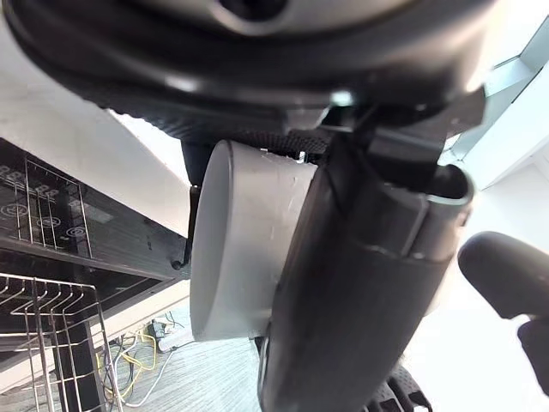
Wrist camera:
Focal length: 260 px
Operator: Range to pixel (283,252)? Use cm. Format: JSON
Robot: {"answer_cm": 8.8}
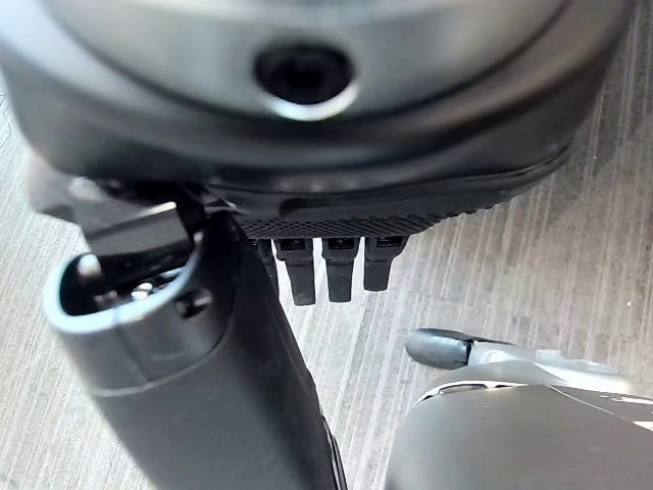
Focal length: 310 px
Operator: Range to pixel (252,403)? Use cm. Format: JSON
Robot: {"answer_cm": 6.5}
